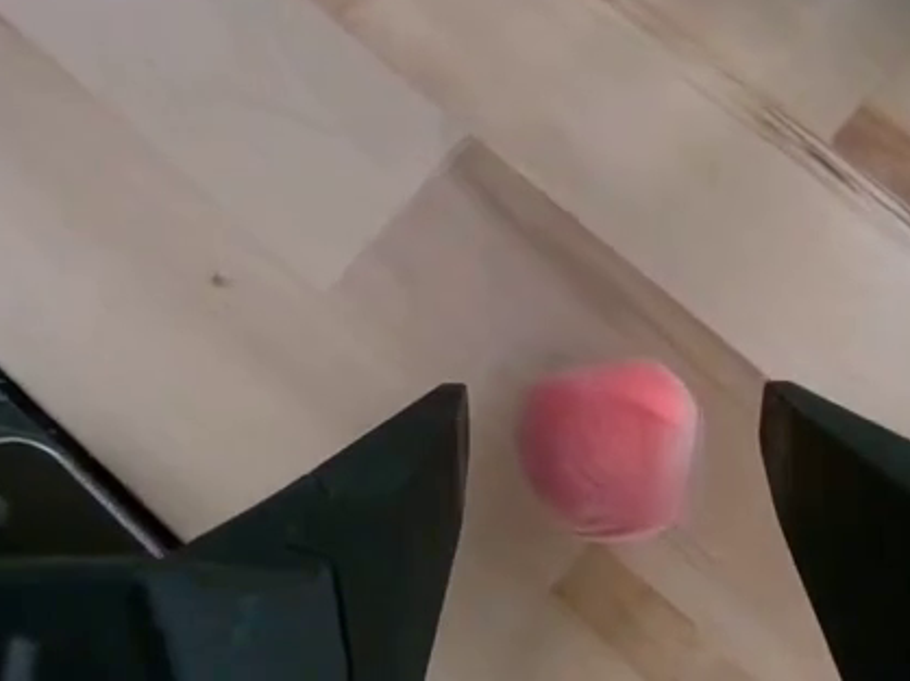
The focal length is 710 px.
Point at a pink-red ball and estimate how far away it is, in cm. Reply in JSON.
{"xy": [608, 444], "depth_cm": 10.6}
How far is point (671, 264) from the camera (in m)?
0.137
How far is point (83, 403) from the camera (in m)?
0.135
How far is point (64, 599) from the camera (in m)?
0.035
